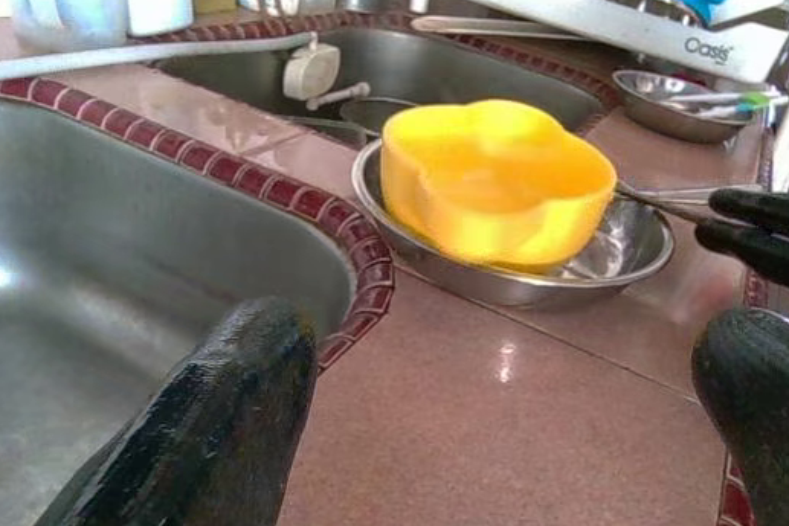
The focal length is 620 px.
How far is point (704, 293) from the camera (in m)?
0.339
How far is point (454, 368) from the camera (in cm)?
24.3
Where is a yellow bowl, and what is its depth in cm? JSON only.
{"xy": [489, 179], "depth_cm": 31.8}
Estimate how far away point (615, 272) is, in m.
0.328
